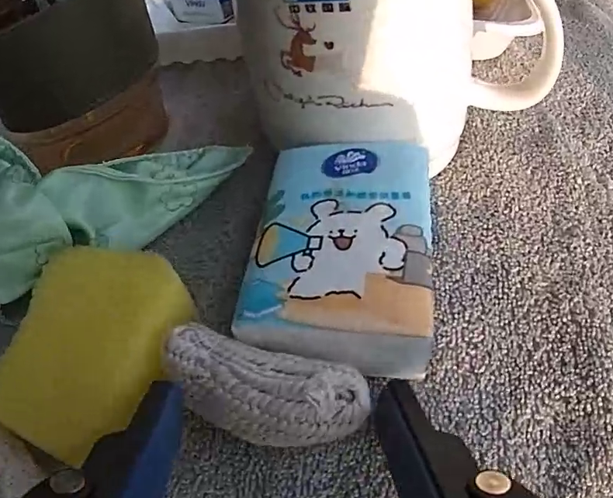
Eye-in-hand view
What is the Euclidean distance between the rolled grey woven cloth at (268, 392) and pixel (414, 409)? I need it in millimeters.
35
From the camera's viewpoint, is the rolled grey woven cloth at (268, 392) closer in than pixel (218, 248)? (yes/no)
yes
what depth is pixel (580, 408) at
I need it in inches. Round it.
5
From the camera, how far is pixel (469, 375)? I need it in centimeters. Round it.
13
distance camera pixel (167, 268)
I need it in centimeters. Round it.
13
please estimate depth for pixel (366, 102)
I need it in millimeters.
148
